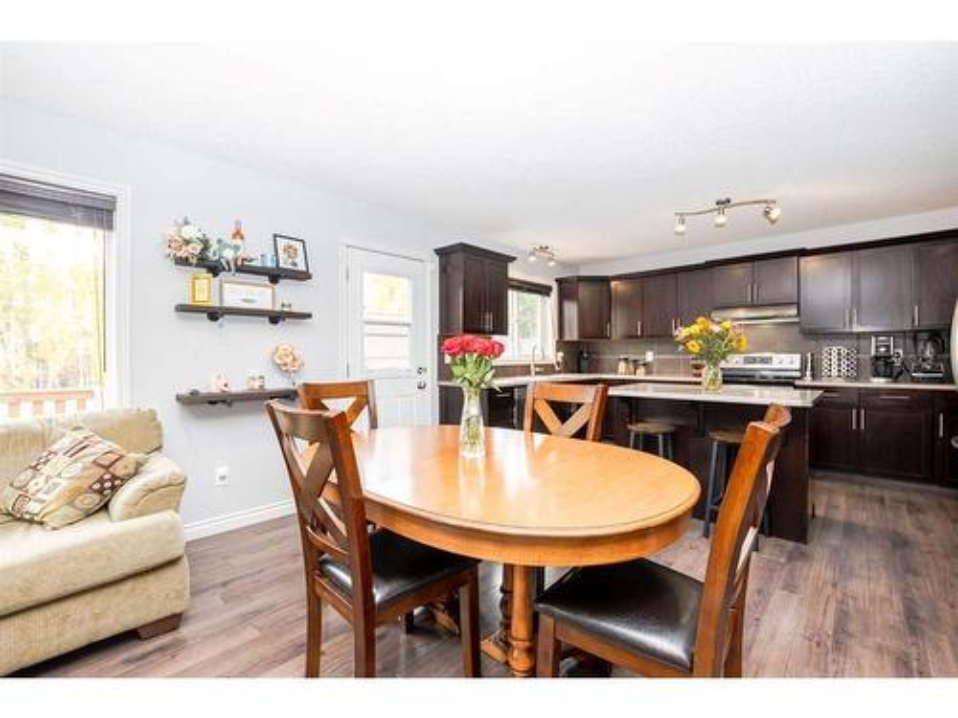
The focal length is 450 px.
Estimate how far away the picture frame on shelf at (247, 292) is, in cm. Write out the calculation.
Edge pixels: (220, 292), (275, 296)
Physical span ~ 37.7 cm
Span in pixels = sqrt((275 - 220)**2 + (296 - 292)**2) = 55 px
Distance = focal length * physical span / span in pixels = 450 * 37.7 / 55 = 308.5 cm
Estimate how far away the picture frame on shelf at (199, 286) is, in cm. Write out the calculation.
Edge pixels: (201, 271), (201, 305)
Physical span ~ 21.2 cm
Span in pixels = 305 - 271 = 34 px
Distance = focal length * physical span / span in pixels = 450 * 21.2 / 34 = 280.6 cm
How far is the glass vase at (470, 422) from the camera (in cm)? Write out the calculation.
Edge pixels: (474, 387), (471, 458)
Physical span ~ 27.2 cm
Span in pixels = sqrt((474 - 471)**2 + (458 - 387)**2) = 71 px
Distance = focal length * physical span / span in pixels = 450 * 27.2 / 71 = 172.4 cm
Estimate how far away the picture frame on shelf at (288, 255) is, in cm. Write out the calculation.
Edge pixels: (290, 236), (290, 270)
Physical span ~ 24.8 cm
Span in pixels = 270 - 236 = 34 px
Distance = focal length * physical span / span in pixels = 450 * 24.8 / 34 = 328.2 cm
